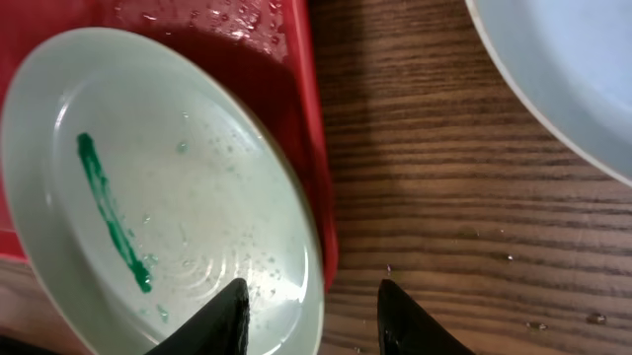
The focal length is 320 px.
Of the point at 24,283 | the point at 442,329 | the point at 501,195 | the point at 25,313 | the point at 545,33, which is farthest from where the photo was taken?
the point at 25,313

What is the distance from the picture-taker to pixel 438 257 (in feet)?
0.414

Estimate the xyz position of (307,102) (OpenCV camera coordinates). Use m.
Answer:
(-0.002, -0.024, 0.105)

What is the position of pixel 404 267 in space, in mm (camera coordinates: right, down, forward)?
(38, 38, 134)

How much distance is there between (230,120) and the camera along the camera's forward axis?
119 mm

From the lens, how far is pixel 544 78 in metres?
0.085

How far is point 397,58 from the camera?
0.102m

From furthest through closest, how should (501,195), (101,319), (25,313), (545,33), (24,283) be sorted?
(25,313), (24,283), (101,319), (501,195), (545,33)

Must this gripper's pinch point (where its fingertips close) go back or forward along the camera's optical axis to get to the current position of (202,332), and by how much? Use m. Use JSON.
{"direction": "back", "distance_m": 0.033}

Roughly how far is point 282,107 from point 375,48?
40mm

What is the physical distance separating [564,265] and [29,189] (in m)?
0.246

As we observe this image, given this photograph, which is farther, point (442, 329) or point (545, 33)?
point (545, 33)

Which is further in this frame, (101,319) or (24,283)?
(24,283)

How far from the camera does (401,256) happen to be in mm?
132

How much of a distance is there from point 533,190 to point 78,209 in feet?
0.698

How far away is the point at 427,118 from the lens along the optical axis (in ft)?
0.351

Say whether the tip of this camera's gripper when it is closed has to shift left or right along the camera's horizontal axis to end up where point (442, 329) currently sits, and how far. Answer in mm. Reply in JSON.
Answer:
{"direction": "right", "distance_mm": 26}

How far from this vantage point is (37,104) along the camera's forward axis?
15.0 centimetres

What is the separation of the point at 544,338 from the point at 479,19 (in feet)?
0.398

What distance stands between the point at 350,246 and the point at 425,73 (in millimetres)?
76

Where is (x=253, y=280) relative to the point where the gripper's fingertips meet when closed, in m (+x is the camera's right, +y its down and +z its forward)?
(-0.026, 0.012, 0.047)

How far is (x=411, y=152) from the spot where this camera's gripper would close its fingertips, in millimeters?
59

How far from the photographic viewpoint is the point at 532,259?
113 millimetres

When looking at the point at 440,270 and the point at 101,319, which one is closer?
the point at 440,270

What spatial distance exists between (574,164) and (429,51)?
0.184 feet

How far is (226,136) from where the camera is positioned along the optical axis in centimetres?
12.3

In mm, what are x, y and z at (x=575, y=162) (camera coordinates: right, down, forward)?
(80, -4, 96)
